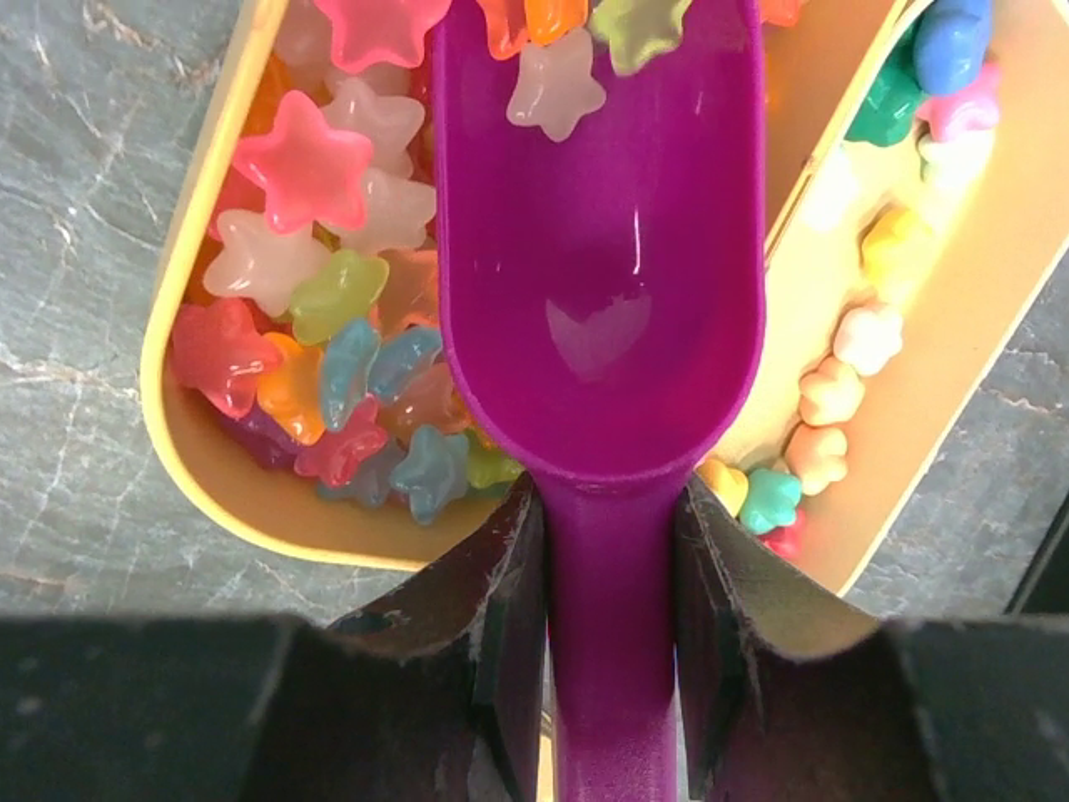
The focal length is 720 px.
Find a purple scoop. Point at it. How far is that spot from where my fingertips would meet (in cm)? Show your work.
Where the fingertips would meet: at (613, 485), depth: about 15.0 cm
Purple scoop: at (597, 226), depth: about 14.9 cm
Ahead = object depth - fingertip depth = 14.9 - 15.0 = -0.1 cm
Right of the fingertips: about -0.3 cm
Down from the fingertips: about -5.3 cm
Straight-line distance = sqrt(ahead^2 + right^2 + down^2) = sqrt((-0.1)^2 + (-0.3)^2 + (-5.3)^2) = 5.3 cm
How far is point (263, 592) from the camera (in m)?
0.183
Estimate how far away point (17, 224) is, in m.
0.126
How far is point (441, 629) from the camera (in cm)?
7.1
